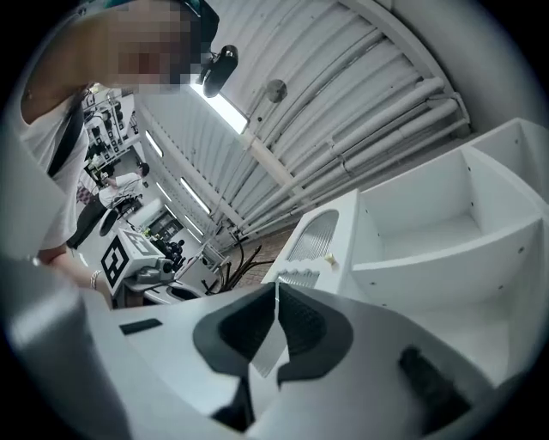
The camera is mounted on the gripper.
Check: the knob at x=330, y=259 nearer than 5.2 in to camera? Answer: no
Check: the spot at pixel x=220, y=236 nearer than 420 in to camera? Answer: yes
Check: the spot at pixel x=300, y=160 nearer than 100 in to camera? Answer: yes
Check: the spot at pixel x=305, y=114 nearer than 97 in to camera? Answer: yes
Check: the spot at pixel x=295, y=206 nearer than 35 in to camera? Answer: no
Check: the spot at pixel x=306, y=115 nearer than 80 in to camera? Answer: yes
